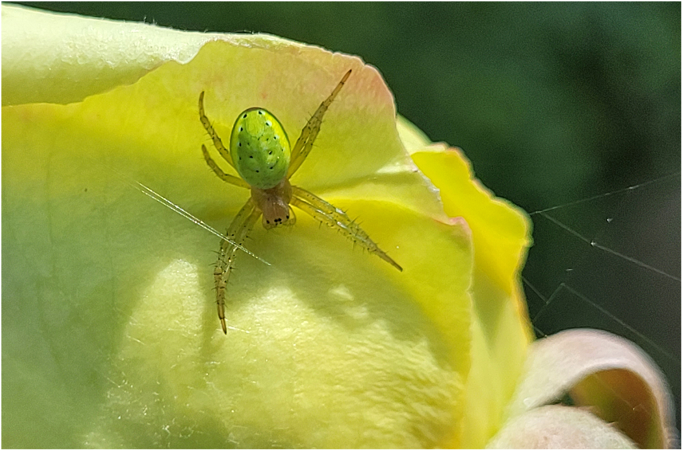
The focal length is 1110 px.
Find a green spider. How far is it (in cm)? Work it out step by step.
Location: (271, 183)
Edge pixels: (226, 333), (263, 109)
Apparent size = √((263 - 226)² + (333 - 109)²) = 227 px
True size ≈ 1.1 cm
Depth = focal length × true size / apparent size = 1110 × 1.1 / 227 = 5.4 cm
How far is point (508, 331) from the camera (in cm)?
5.7
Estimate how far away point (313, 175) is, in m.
0.05
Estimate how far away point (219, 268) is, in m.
0.05
